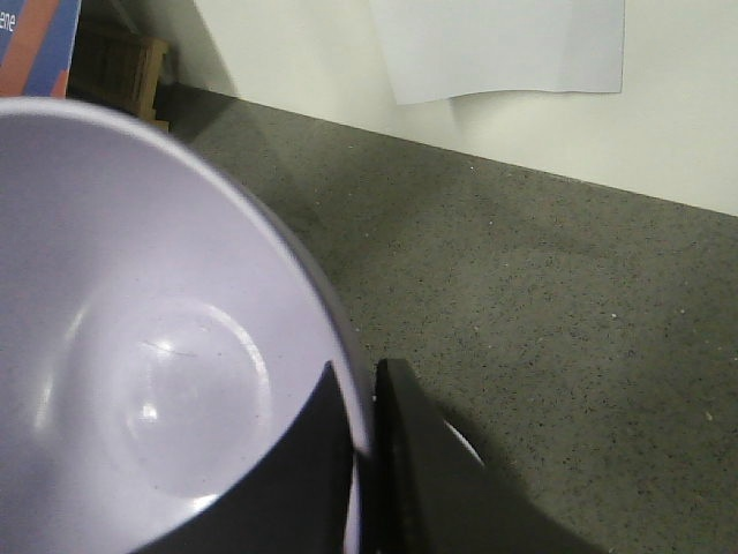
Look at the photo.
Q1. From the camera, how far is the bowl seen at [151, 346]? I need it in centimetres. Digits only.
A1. 15.3

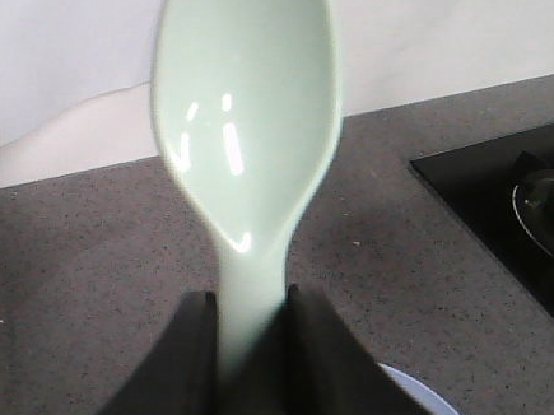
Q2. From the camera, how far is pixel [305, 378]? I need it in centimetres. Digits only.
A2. 9.6

